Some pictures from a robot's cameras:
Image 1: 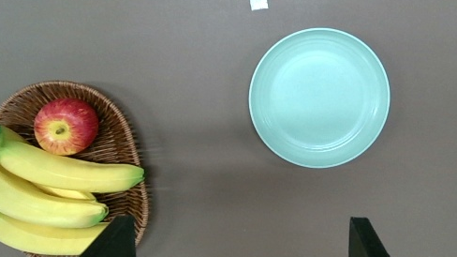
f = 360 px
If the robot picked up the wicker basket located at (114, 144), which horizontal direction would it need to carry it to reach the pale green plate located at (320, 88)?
Right

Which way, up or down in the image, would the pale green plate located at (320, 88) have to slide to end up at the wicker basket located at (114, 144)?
Down

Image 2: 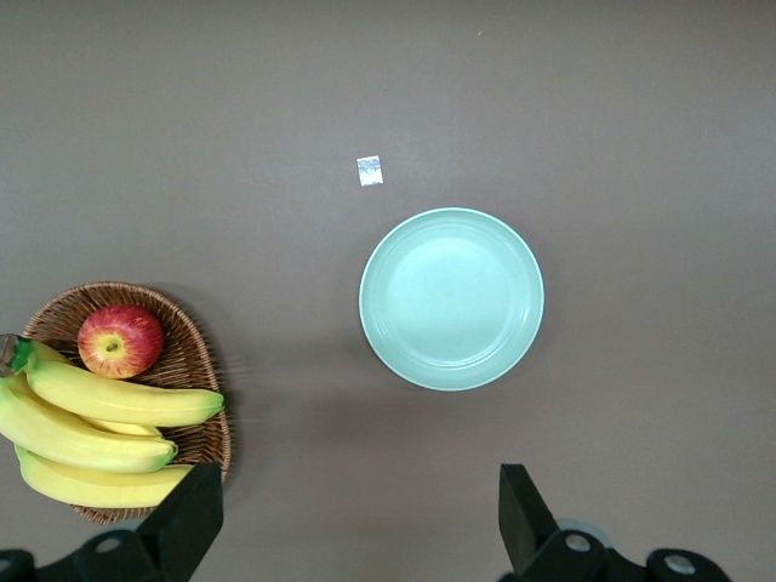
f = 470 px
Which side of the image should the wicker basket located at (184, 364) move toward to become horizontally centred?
Right

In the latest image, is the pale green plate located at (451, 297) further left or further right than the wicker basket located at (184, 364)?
Right

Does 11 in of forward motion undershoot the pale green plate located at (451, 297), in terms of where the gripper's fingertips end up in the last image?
Yes

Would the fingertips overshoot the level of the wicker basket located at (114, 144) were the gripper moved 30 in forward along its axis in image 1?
Yes

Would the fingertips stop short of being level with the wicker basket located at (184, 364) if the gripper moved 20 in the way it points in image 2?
No

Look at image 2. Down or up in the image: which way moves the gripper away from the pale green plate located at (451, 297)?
Down

